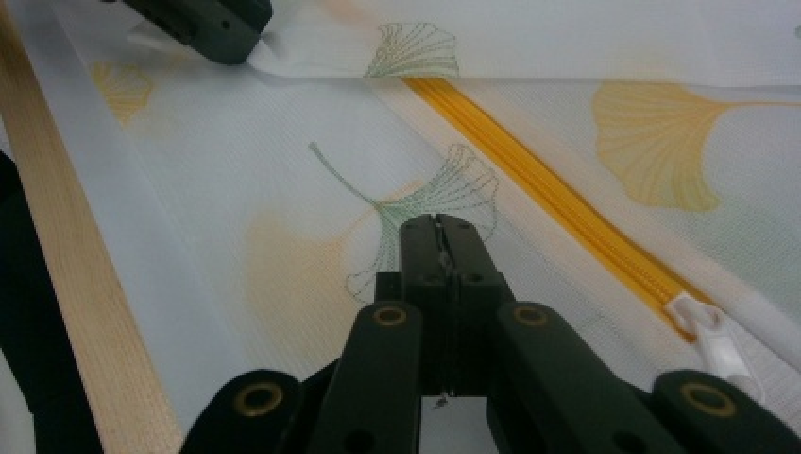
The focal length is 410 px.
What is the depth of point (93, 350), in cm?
14.1
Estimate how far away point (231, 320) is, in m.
0.118
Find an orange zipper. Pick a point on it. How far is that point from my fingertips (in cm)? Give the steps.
Where the fingertips would meet: at (432, 250), depth ≈ 11.2 cm
Orange zipper: at (548, 199), depth ≈ 11.5 cm
Forward = object depth - fingertip depth = 11.5 - 11.2 = 0.3 cm
Right of the fingertips ≈ 3.3 cm
Down from the fingertips ≈ -1.4 cm
Distance = √(forward² + right² + down²) = √(0.3² + 3.3² + (-1.4)²) = 3.6 cm
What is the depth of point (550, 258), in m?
0.109
